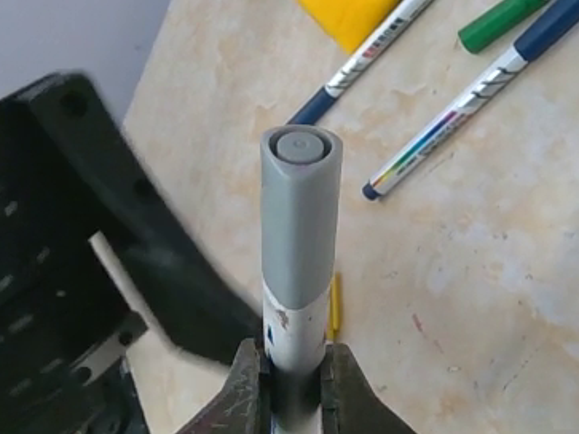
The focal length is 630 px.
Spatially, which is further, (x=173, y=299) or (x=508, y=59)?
(x=508, y=59)

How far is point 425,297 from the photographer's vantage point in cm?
27.6

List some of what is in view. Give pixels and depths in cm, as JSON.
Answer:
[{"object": "thin white plastic pen", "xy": [299, 224], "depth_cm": 9.4}]

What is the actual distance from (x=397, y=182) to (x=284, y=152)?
0.23 m

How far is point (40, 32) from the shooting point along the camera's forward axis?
28.69 inches

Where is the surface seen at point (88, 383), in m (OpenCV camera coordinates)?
(-0.067, 0.056, 0.209)

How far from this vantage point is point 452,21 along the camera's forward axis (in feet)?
1.02

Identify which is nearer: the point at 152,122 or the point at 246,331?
the point at 246,331

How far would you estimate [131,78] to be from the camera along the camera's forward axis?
0.78 metres

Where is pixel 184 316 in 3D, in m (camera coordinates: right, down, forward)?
(-0.034, 0.032, 0.202)

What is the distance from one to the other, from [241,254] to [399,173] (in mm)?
157

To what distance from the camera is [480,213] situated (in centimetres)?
26.2

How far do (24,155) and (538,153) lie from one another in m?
0.19

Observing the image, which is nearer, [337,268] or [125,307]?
[125,307]

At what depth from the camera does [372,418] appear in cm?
9.4

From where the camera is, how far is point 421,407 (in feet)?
0.85

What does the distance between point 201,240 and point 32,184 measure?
0.952 feet

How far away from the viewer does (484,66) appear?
285 mm
